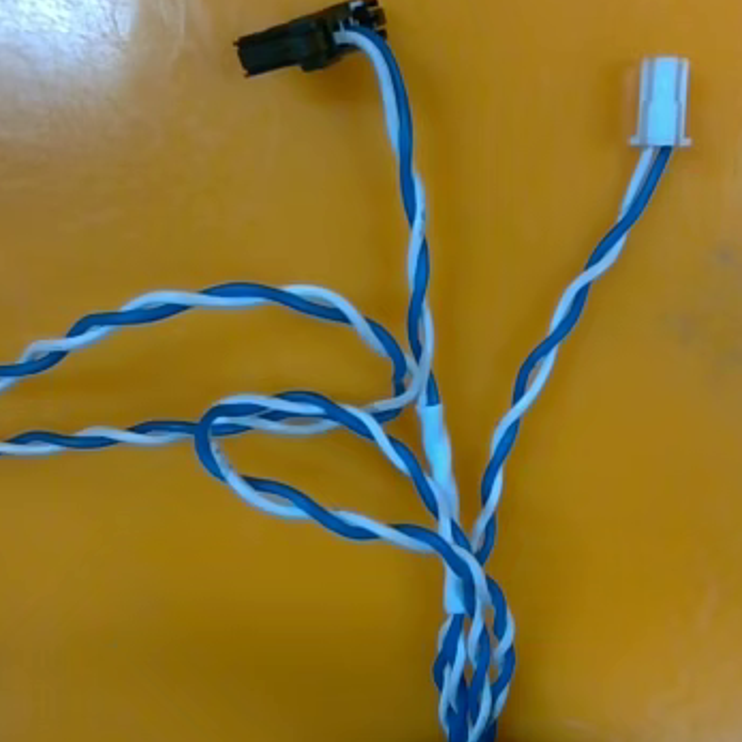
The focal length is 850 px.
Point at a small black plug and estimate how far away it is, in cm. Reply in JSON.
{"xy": [313, 39], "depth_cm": 7.2}
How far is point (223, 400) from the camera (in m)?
0.090
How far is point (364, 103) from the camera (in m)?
0.084
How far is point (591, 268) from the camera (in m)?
0.088
